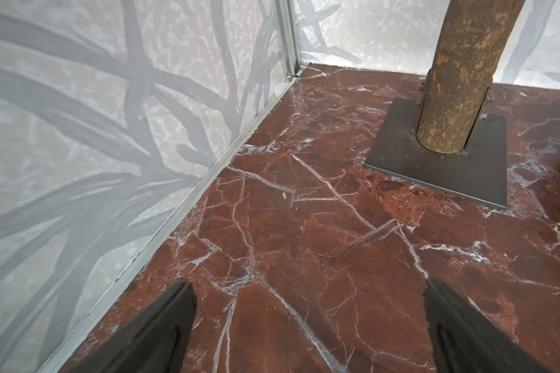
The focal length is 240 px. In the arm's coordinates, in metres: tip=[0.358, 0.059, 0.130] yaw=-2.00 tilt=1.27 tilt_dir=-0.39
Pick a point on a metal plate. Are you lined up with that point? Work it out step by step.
Metal plate: at (469, 173)
Spot straight below the gripper: (325, 353)
Error right in the picture ≈ 0.168 m
Error up in the picture ≈ 0.145 m
Picture right, in the arm's axes = (cos(yaw), sin(yaw)) = (cos(-2.00), sin(-2.00)) = (-0.416, -0.909)
Picture up, in the arm's axes = (-sin(yaw), cos(yaw)) = (0.909, -0.416)
Move = error right × picture right + error up × picture up = 0.168 × (-0.416, -0.909) + 0.145 × (0.909, -0.416) = (0.062, -0.213) m
Target = tip + move = (0.358, 0.059) + (0.062, -0.213) = (0.420, -0.154) m
Distance to move = √(0.062² + (-0.213)²) = 0.222 m
Lined up (within 0.02 m)? 0.222 ≥ 0.02, so no
